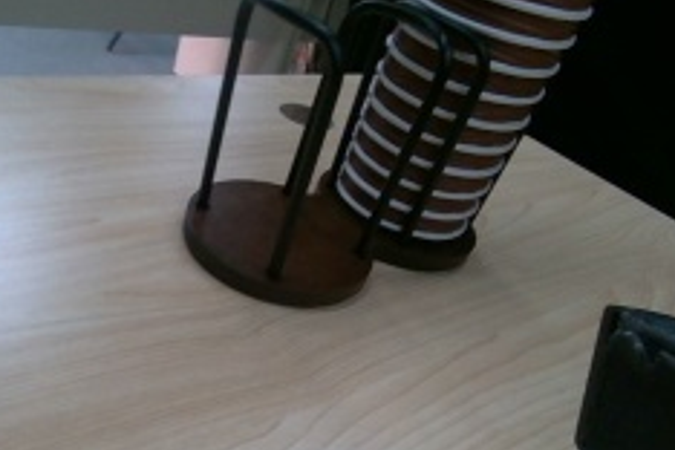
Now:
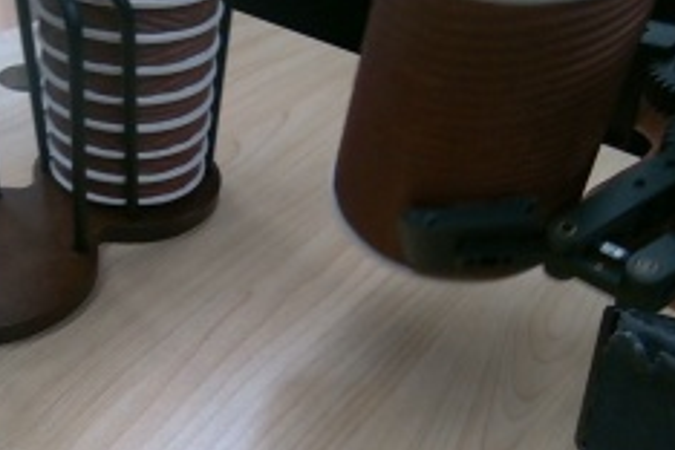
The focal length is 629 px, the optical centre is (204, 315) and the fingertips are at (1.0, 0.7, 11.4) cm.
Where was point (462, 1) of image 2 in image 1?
out of view
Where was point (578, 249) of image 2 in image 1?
out of view
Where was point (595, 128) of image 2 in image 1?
out of view
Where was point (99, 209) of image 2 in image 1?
[375, 229]
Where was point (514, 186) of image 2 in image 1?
out of view
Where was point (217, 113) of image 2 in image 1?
[495, 182]
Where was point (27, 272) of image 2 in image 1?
[318, 257]
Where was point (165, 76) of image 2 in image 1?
[484, 132]
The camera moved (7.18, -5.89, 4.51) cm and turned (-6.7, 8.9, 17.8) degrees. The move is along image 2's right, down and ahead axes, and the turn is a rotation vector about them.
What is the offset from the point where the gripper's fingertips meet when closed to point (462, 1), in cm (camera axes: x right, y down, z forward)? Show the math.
Same point in image 1: out of view, so can't triangulate
Estimated depth ≈ 16.4 cm
Right of the camera = (x - centre x) * depth / focal length = (462 - 204) * 16.4 / 629 = 6.7 cm
Down from the camera = (y - centre y) * depth / focal length = (1 - 315) * 16.4 / 629 = -8.2 cm
Offset = (right, down, depth) - fingertips = (6.7, -8.2, 16.4) - (1.0, 0.7, 11.4) = (5.7, -8.9, 5.0) cm
Between the fingers? no
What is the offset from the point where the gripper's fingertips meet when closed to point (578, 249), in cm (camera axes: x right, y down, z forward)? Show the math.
Same point in image 1: out of view, so can't triangulate
Estimated depth ≈ 17.5 cm
Right of the camera = (x - centre x) * depth / focal length = (578 - 204) * 17.5 / 629 = 10.4 cm
Down from the camera = (y - centre y) * depth / focal length = (249 - 315) * 17.5 / 629 = -1.8 cm
Offset = (right, down, depth) - fingertips = (10.4, -1.8, 17.5) - (1.0, 0.7, 11.4) = (9.4, -2.5, 6.1) cm
Between the fingers? no
